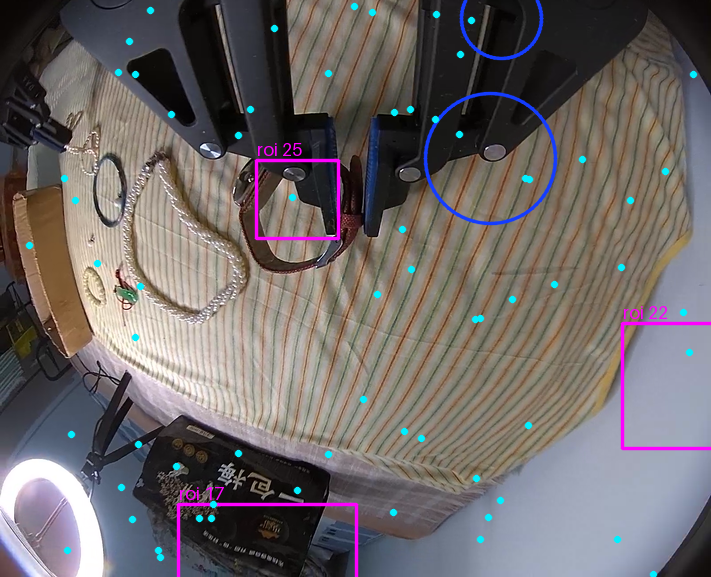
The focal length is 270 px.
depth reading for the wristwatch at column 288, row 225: 0.150 meters
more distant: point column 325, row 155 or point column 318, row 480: Point column 318, row 480
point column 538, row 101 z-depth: 0.043 meters
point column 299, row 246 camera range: 0.154 meters
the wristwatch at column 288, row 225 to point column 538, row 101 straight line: 0.136 meters
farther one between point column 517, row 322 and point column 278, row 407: Point column 278, row 407
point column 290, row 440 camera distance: 0.257 meters
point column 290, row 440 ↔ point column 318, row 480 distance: 0.069 meters
